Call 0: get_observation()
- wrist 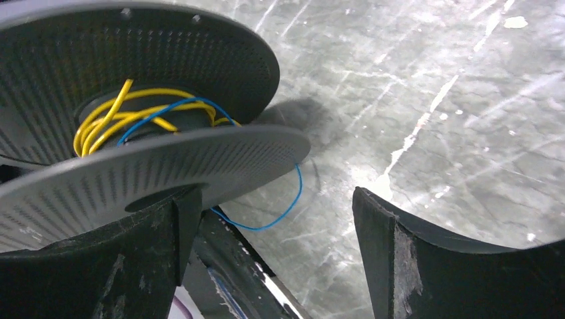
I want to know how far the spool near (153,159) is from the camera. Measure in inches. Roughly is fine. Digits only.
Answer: 5
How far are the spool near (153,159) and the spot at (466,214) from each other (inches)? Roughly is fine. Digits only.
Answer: 7
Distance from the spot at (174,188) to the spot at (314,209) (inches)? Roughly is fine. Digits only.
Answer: 5
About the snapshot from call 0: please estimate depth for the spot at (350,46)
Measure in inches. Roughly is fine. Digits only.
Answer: 9
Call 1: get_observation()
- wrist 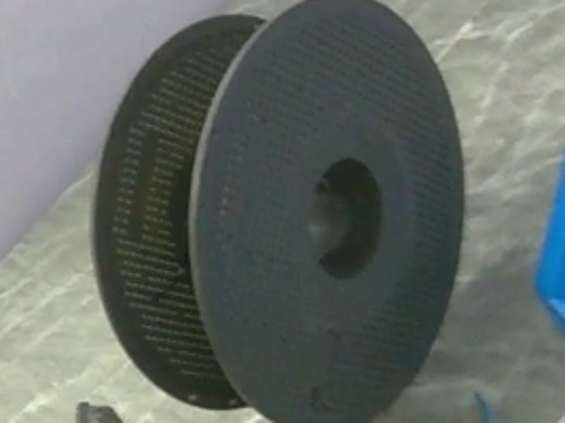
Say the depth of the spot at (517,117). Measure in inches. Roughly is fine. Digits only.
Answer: 23
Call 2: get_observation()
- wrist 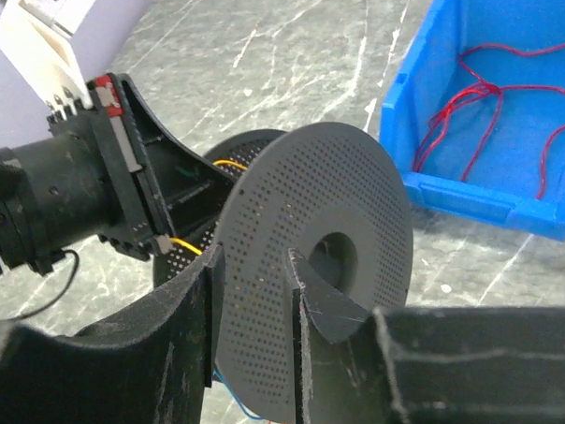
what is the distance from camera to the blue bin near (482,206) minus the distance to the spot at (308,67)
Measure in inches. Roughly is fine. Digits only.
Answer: -8
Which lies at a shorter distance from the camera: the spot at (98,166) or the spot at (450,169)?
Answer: spot at (98,166)
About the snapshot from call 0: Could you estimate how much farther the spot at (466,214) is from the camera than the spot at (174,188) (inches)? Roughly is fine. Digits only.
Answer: 1
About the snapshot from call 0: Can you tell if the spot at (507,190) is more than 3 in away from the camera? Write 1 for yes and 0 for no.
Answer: 1
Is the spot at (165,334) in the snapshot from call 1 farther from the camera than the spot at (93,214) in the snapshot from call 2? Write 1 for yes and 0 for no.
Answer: 1
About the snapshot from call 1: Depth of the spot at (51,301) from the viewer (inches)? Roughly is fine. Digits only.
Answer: 28
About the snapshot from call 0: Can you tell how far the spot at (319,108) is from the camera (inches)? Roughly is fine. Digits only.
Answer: 9
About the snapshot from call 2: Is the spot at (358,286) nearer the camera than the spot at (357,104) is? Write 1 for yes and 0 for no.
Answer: 1
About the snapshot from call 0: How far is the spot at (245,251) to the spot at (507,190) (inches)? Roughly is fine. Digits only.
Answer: 9
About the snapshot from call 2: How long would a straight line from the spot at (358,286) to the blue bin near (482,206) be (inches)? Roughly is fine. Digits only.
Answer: 5
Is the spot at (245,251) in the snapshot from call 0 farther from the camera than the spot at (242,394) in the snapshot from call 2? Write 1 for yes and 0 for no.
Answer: 1
